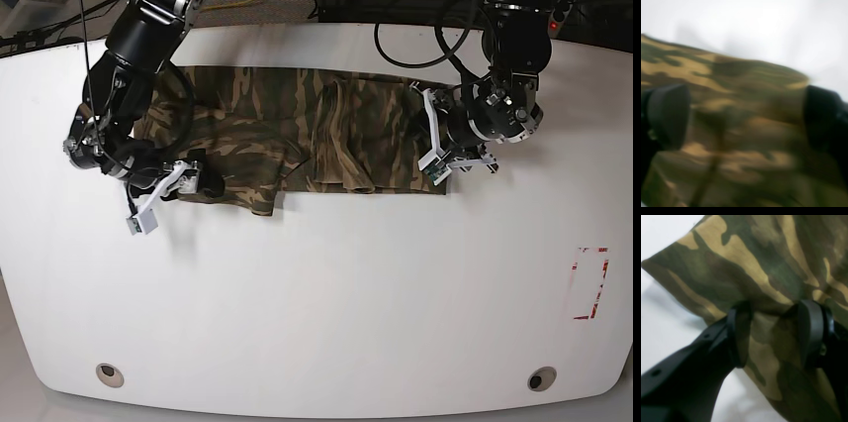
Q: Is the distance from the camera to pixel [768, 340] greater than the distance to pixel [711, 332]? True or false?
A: true
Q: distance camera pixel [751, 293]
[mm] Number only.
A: 114
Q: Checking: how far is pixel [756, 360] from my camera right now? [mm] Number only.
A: 118
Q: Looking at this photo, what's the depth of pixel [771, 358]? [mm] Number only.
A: 116
